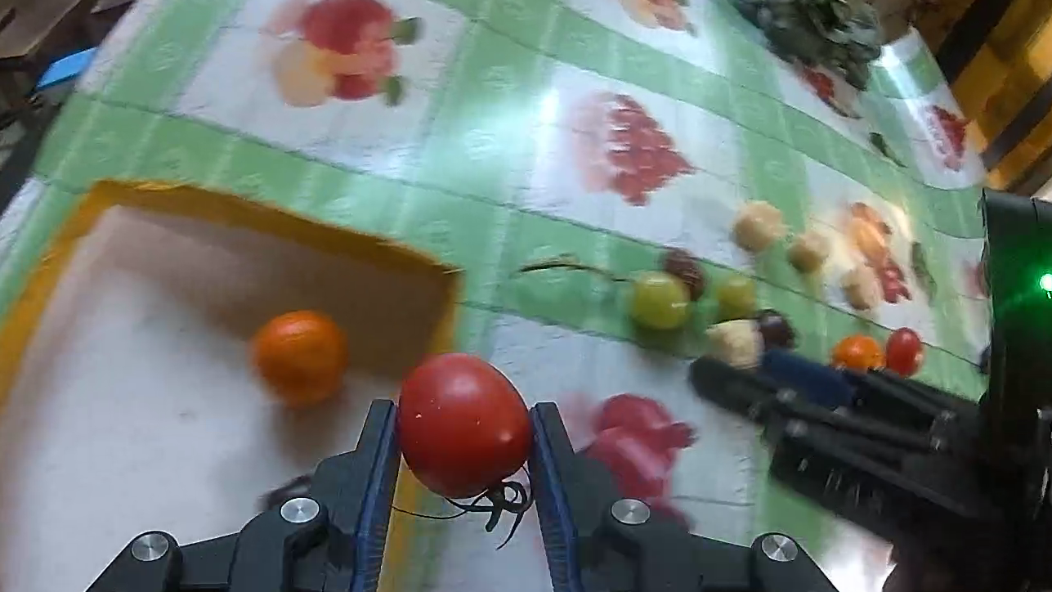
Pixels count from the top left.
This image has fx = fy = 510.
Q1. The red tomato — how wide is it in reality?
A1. Roughly 1.2 in.

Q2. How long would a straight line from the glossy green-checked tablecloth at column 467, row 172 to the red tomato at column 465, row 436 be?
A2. My estimate is 7.2 in.

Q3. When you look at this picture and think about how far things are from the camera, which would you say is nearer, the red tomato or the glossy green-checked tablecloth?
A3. Going with the red tomato.

